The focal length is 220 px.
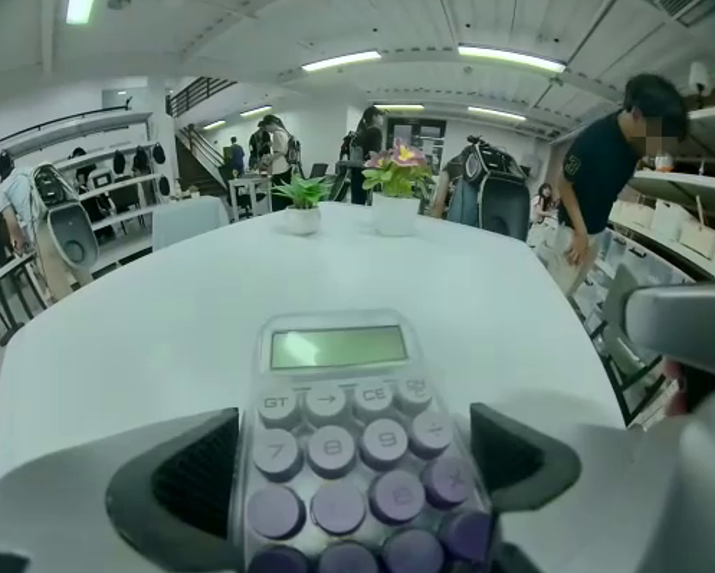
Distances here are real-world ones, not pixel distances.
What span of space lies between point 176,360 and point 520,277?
42.2 cm

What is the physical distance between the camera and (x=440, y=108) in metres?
4.296

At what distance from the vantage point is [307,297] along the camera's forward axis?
0.202 meters

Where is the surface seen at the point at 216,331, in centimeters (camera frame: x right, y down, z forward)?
(-11.2, 3.5, 15.2)

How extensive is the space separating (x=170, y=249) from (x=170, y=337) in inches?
10.44

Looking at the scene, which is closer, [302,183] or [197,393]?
[197,393]

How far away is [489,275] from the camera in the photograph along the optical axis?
0.924 ft

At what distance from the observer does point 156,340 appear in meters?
0.136

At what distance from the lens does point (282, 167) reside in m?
2.644

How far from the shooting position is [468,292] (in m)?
0.234

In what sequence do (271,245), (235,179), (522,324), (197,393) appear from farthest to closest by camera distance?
(235,179) → (271,245) → (522,324) → (197,393)

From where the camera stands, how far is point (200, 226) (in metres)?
1.774

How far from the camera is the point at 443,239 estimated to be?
1.327ft

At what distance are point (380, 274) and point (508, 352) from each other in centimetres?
15.6

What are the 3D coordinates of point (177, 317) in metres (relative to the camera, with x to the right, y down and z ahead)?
(-0.163, 0.026, 0.163)

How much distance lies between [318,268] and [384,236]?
0.558ft
